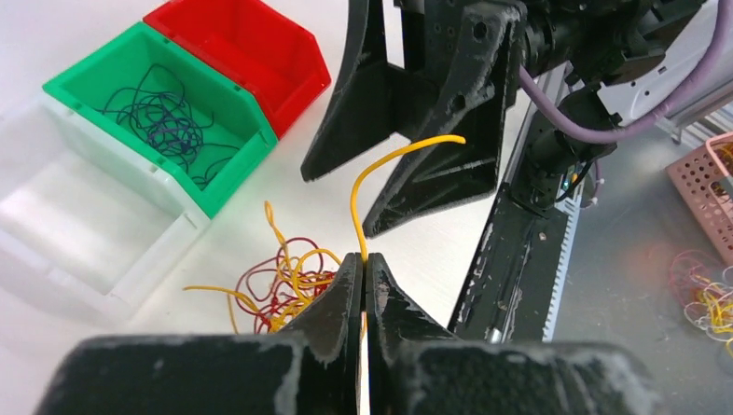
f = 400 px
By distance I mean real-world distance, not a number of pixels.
Calculate the distance from the spot at column 291, row 228 to the spot at column 494, row 110. A rough figure will do. Answer: About 31 cm
Calculate the distance from the spot at column 532, row 288 to the spot at column 344, row 58. A rough figure will do. Answer: About 41 cm
Calculate the distance from the spot at column 556, row 13 to the spot at column 587, row 42. A rough figure will do. Answer: About 5 cm
Find the distance between the spot at column 291, row 228 and the camera. A rough figure will do. Answer: About 46 cm
Camera-to-spot at column 556, row 13 range? A rough figure will do. Answer: About 24 cm
Guess how far the spot at column 344, row 58 is from the lens. A rough figure will do. Answer: About 25 cm
